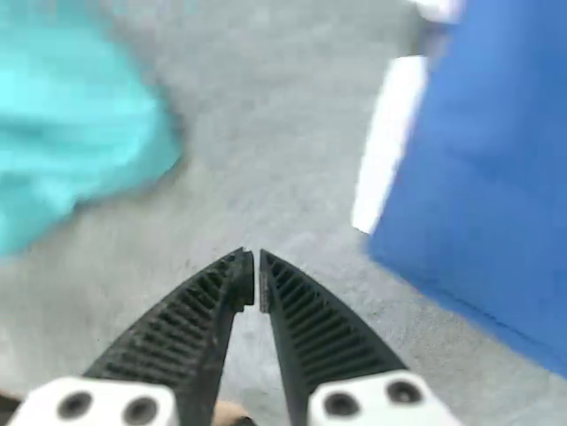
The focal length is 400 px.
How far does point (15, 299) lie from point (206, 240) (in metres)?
0.129

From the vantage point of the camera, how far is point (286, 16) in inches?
7.22

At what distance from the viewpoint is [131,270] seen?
0.239m

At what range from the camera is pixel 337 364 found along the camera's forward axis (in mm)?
88

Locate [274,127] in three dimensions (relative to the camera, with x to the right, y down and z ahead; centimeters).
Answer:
(-0.2, -4.1, 20.3)

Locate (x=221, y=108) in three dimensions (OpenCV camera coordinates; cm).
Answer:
(-2.8, -5.0, 20.0)

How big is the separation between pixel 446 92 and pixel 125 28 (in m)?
0.144

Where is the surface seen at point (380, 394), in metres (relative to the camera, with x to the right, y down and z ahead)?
(0.019, 0.035, 0.076)

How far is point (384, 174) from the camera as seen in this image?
7.47 inches

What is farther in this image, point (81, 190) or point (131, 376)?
point (81, 190)

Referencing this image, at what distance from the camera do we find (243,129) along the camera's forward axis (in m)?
0.204

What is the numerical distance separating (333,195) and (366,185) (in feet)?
0.078

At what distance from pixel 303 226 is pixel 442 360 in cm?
13.1

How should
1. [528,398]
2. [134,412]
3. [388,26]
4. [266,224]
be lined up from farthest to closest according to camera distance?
1. [528,398]
2. [266,224]
3. [388,26]
4. [134,412]

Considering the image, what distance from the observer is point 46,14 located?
17.7 cm

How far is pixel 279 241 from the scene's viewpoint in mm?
228

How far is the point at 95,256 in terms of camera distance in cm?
23.6

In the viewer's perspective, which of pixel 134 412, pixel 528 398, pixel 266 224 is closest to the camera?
pixel 134 412

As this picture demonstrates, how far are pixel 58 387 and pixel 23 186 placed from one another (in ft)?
0.535

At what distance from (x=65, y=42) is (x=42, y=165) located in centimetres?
5.7

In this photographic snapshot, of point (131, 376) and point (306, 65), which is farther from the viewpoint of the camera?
point (306, 65)

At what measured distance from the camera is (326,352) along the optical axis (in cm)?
9.0

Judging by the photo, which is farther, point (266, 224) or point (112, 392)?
point (266, 224)
